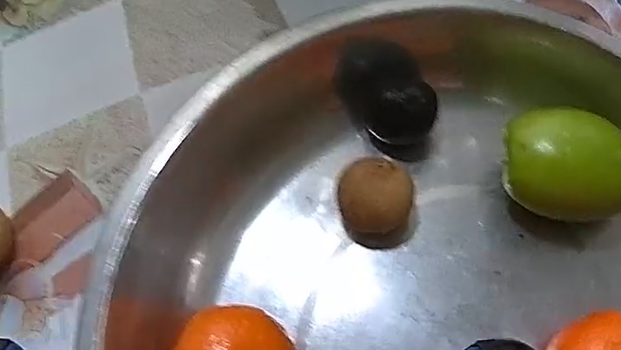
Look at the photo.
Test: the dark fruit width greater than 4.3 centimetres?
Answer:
no
